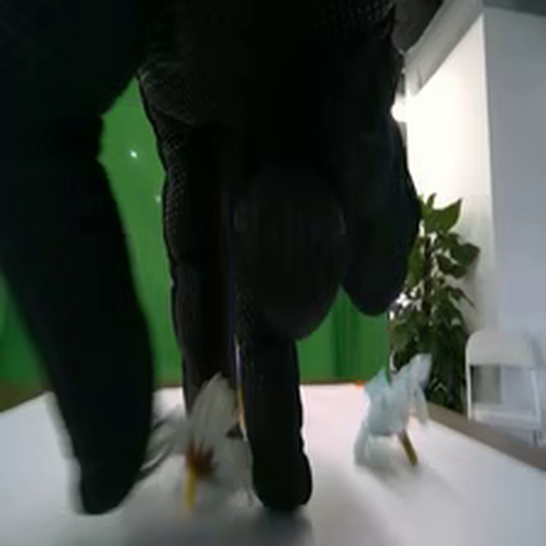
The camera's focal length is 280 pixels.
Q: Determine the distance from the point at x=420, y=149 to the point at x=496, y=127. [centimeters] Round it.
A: They're about 73 cm apart.
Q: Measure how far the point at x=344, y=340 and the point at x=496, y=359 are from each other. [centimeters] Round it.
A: ~156 cm
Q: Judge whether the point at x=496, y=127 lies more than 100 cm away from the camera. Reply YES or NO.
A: YES
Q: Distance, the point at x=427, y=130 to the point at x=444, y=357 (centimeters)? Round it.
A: Looks like 137 cm.
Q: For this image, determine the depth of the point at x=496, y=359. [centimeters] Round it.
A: Around 203 cm.
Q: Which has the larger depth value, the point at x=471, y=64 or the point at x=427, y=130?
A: The point at x=427, y=130, it's more distant.
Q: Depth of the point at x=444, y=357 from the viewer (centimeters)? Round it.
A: Looks like 226 cm.
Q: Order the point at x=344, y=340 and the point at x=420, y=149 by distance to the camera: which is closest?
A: Pretty sure it's the point at x=344, y=340.
